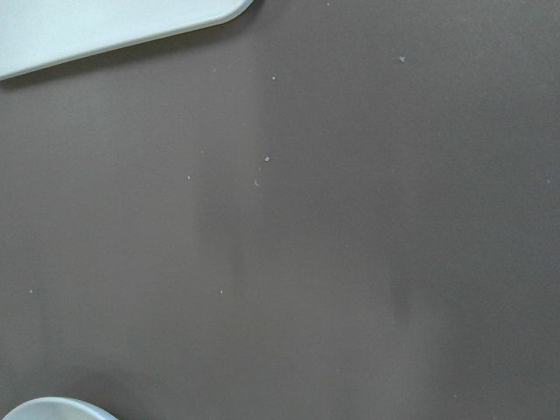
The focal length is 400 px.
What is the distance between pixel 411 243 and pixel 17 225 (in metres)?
0.33

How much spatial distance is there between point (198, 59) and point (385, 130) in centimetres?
14.2

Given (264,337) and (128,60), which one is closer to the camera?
(264,337)

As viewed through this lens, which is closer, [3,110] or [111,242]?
[111,242]

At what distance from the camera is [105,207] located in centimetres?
31.3

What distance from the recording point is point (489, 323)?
0.672 ft

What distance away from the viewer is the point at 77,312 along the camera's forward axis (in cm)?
32.0

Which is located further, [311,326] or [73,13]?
[73,13]

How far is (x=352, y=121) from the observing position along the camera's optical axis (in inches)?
9.39

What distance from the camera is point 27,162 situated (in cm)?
35.2

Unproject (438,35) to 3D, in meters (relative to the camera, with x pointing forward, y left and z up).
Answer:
(0.221, -0.086, 0.095)

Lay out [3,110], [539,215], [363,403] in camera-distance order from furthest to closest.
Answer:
[3,110], [363,403], [539,215]

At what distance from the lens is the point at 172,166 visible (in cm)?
28.9

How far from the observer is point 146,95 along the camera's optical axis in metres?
0.30

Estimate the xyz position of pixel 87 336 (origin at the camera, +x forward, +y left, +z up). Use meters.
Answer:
(0.315, 0.151, -0.100)

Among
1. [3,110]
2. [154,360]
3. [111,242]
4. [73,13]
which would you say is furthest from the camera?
[3,110]

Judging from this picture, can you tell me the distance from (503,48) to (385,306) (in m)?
0.15

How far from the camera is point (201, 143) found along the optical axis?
279 millimetres

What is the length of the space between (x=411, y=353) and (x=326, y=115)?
14.4cm

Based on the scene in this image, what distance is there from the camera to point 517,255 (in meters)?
0.20

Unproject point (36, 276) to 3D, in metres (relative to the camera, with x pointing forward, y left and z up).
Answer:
(0.341, 0.207, -0.057)

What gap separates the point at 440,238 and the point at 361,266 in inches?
1.79

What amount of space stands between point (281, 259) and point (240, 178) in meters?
0.06
